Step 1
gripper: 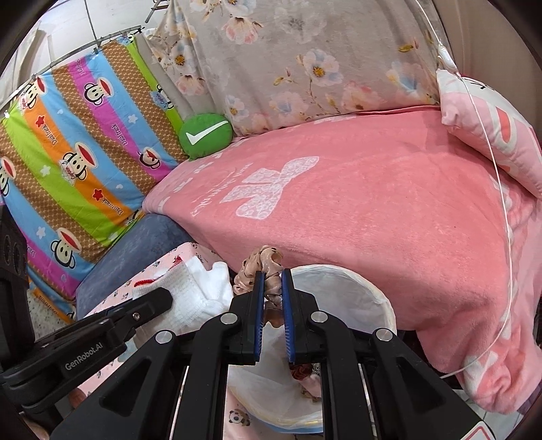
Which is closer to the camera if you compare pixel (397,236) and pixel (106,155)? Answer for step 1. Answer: pixel (397,236)
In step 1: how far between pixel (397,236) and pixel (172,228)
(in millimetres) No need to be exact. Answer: 864 millimeters
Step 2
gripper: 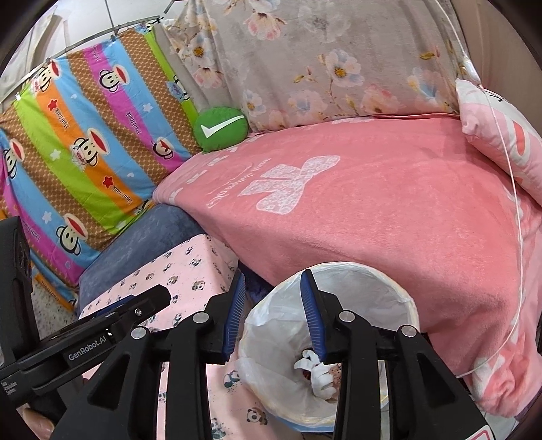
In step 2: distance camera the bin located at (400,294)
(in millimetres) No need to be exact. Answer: 238 millimeters
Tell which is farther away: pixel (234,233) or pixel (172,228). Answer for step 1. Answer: pixel (172,228)
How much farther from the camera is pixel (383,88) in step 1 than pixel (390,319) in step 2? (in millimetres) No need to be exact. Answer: 286 millimeters
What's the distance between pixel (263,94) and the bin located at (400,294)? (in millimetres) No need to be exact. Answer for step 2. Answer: 1087 millimeters
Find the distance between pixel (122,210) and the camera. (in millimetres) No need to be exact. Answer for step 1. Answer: 973 millimeters
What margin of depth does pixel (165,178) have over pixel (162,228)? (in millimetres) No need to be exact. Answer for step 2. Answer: 297 millimeters
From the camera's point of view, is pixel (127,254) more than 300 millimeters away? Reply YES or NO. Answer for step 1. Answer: YES
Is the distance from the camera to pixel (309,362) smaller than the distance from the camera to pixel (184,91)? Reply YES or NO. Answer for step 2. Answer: YES
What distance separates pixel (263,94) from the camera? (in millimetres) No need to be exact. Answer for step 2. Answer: 945 millimeters
